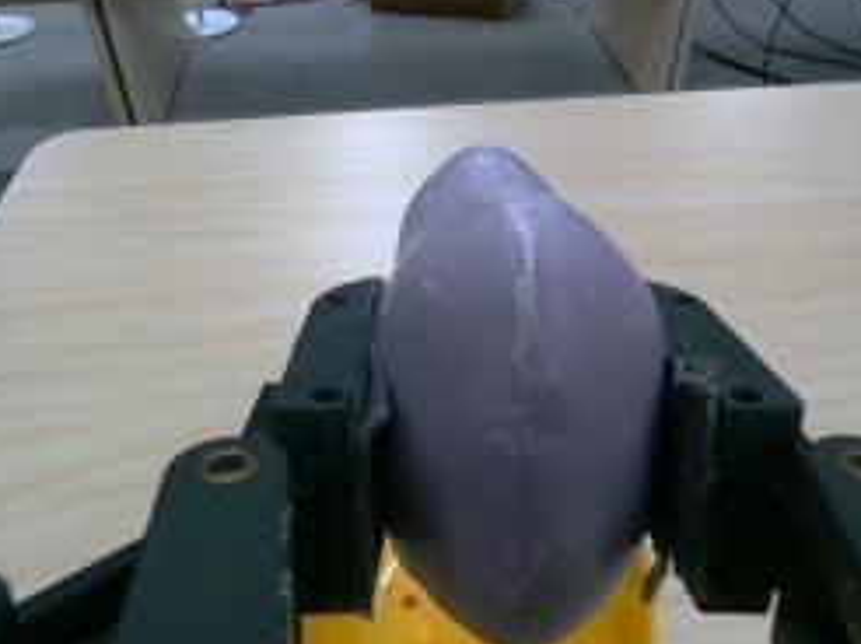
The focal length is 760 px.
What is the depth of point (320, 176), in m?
0.39
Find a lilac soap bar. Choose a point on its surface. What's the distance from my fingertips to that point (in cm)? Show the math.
Where the fingertips would meet: pixel (506, 337), depth ~ 11.4 cm
Lilac soap bar: pixel (519, 330), depth ~ 7.2 cm
Ahead = object depth - fingertip depth = 7.2 - 11.4 = -4.2 cm
Right of the fingertips ~ -0.2 cm
Down from the fingertips ~ -0.3 cm
Distance = sqrt(ahead**2 + right**2 + down**2) = sqrt((-4.2)**2 + (-0.2)**2 + (-0.3)**2) = 4.2 cm
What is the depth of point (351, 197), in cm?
37.6
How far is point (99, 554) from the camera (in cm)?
22.4
